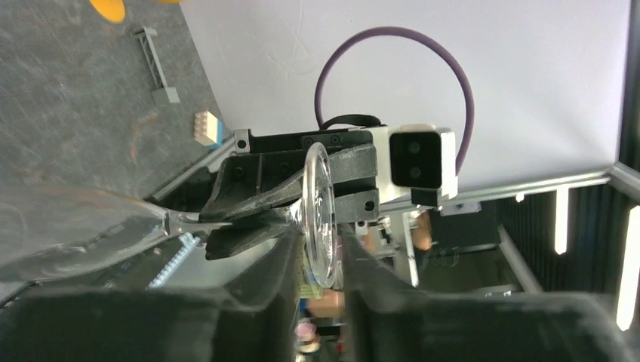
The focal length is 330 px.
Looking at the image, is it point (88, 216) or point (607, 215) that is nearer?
point (88, 216)

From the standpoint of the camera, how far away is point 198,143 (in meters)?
0.717

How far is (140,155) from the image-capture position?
1.798 feet

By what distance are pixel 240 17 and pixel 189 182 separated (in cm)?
41.6

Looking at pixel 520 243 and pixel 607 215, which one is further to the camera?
pixel 520 243

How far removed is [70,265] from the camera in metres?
0.160

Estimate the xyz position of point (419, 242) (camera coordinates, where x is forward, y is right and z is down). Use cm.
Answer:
(105.3, 30.4, 19.5)

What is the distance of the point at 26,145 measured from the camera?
378mm

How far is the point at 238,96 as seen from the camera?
2.789 feet

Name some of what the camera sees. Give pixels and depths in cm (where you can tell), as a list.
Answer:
- bowl (68,234): 15.5 cm
- foot disc (318,211)

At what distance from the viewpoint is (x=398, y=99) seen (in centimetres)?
80.2

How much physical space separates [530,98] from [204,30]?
0.791 metres

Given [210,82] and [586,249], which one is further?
[586,249]

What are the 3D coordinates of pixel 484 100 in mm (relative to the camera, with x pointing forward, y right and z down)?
(774, 381, -194)

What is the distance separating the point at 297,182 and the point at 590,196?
3.905 meters

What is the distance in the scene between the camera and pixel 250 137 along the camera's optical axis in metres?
0.226

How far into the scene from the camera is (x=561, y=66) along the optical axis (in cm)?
72.0

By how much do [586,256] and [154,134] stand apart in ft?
13.549
